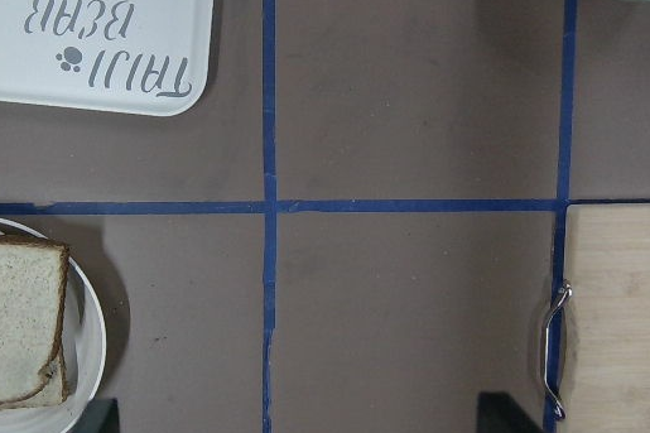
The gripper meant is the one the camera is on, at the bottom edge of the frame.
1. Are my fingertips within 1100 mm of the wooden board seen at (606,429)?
Yes.
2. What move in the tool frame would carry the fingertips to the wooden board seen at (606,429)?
Right: 282 mm / down: 165 mm / forward: 308 mm.
